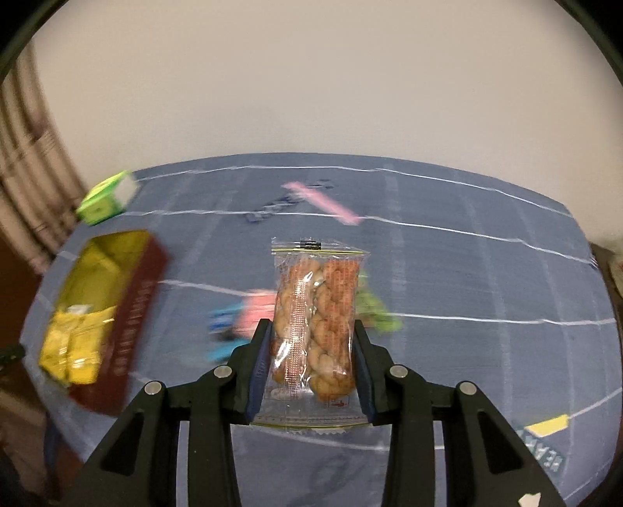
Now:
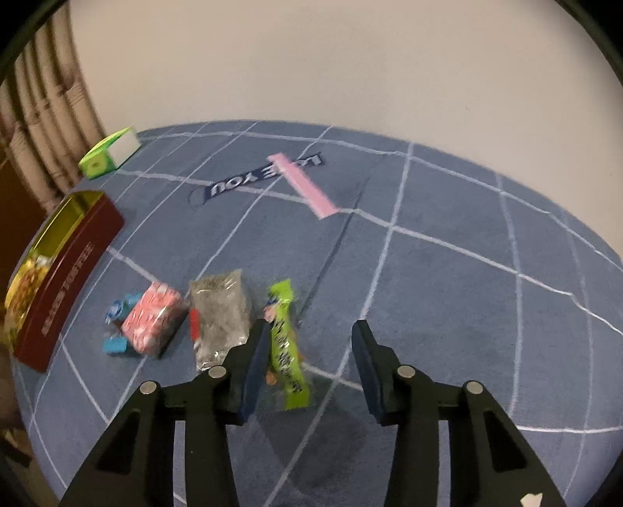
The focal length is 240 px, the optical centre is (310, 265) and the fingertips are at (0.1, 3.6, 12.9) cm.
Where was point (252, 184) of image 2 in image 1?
[286, 208]
